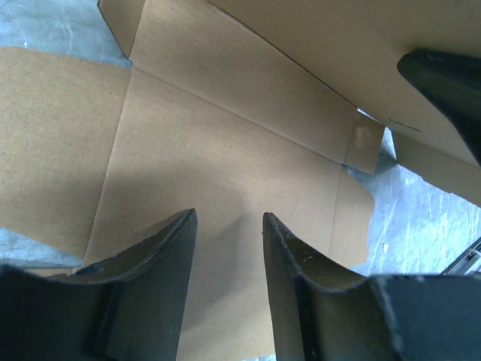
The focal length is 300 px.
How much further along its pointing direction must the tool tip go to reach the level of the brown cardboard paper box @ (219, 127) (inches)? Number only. 2
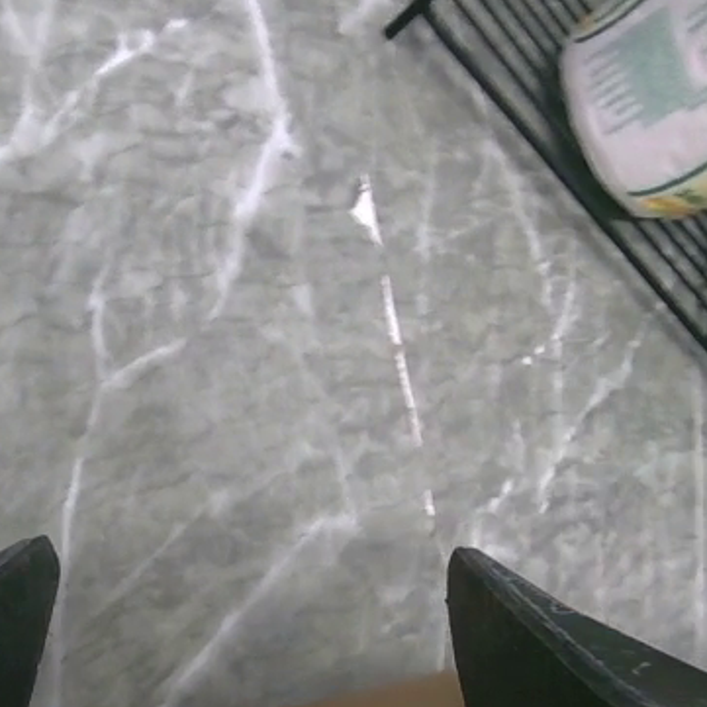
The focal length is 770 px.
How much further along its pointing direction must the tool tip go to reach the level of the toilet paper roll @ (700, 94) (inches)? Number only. 8
